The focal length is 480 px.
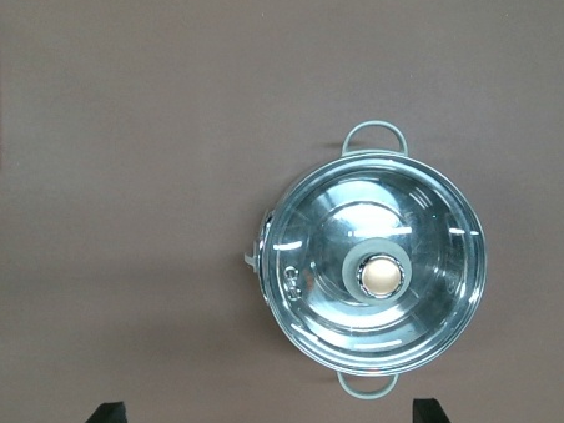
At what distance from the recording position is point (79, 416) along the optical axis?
678mm

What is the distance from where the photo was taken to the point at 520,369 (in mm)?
646

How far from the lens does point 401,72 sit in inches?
24.93

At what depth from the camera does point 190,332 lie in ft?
2.180

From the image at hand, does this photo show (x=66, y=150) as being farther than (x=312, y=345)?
Yes

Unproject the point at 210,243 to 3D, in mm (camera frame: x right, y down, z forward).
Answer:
(-96, 44, 657)

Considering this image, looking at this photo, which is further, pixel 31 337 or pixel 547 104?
pixel 31 337

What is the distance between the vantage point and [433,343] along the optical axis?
1.732 feet

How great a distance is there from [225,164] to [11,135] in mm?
288

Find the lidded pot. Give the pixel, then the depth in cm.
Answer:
(371, 260), 47.4 cm

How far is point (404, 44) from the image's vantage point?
0.631 meters

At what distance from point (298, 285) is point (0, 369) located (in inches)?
17.57

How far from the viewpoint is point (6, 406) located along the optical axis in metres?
0.682

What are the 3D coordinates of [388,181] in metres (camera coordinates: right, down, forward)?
(0.124, -0.035, 0.560)

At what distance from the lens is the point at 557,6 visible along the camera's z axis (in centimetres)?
61.9

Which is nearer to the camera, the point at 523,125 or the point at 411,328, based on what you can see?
the point at 411,328

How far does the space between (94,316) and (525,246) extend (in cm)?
59.8

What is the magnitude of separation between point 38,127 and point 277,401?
0.493m
